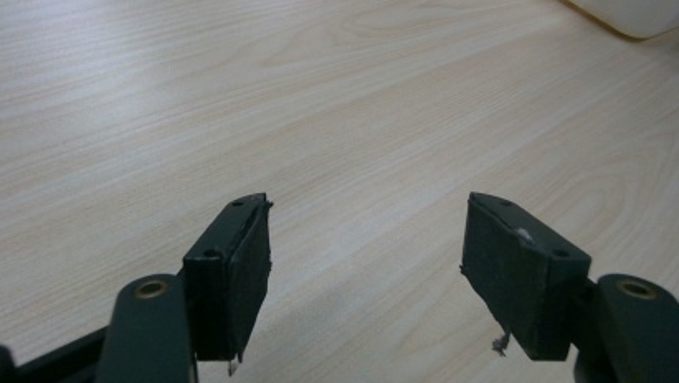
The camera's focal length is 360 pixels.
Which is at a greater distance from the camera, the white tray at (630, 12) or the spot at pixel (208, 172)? The white tray at (630, 12).
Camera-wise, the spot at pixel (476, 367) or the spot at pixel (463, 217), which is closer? The spot at pixel (476, 367).
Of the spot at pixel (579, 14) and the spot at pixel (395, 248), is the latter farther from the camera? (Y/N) N.
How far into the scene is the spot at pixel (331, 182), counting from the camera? 17.6 cm.
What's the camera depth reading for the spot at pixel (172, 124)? 18.3 cm.
